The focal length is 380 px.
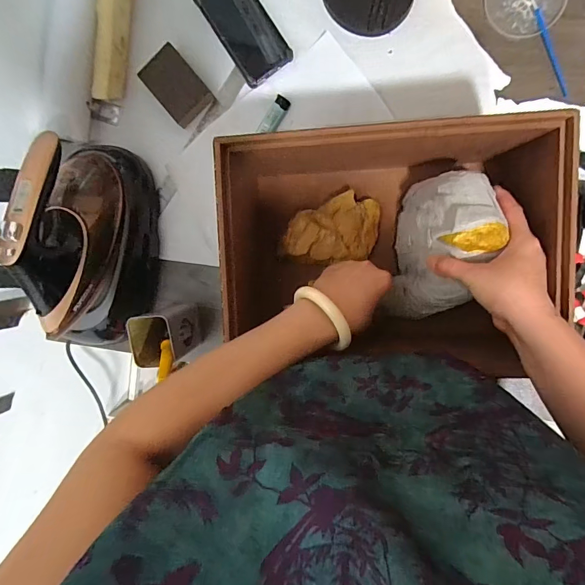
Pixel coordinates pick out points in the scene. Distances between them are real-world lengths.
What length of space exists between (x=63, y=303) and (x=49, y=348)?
200mm

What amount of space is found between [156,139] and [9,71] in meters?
0.206

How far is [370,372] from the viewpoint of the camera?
1.148 feet

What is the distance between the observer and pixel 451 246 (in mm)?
406

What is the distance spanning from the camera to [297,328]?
0.388 m

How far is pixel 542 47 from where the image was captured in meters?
0.535

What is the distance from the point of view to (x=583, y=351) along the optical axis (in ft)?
0.993

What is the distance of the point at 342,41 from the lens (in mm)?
559

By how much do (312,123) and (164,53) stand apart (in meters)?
0.248

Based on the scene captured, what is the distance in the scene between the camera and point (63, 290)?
1.646ft

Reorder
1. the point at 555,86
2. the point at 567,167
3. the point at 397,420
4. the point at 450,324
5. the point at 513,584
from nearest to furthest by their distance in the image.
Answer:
the point at 513,584 → the point at 397,420 → the point at 567,167 → the point at 450,324 → the point at 555,86

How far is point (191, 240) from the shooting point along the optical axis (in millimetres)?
641

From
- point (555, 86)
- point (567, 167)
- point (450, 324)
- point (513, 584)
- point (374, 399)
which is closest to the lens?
point (513, 584)

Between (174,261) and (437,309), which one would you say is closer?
(437,309)

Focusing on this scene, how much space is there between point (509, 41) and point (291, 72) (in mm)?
314

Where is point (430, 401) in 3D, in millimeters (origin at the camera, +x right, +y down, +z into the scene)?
(112, 88, 310)

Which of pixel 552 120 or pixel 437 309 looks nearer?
pixel 552 120

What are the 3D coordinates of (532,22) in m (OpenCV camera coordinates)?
(0.335, -0.377, 0.534)

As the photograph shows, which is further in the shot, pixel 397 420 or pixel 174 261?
pixel 174 261

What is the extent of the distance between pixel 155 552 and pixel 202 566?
2.5 cm

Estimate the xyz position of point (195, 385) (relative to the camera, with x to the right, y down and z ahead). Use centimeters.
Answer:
(-9.0, 8.7, 35.7)

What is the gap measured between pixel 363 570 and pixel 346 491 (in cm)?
3.4

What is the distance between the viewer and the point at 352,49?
558mm
